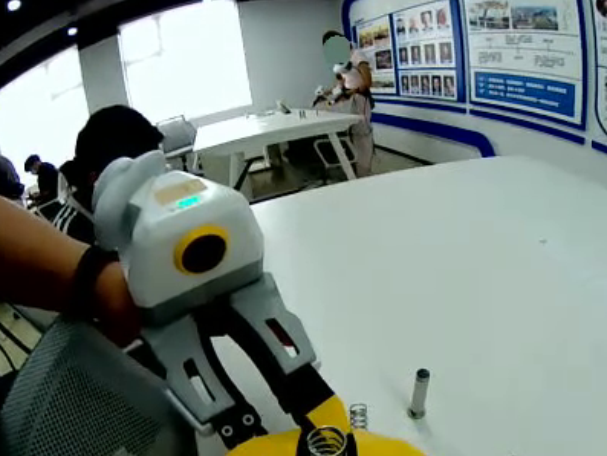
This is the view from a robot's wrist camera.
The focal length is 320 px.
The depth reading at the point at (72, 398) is 18.6 centimetres.
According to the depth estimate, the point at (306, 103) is 459.2 centimetres from the camera.
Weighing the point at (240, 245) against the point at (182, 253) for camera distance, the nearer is the point at (182, 253).
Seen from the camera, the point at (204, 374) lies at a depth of 14.5 centimetres.
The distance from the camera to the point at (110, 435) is 19.2 centimetres.
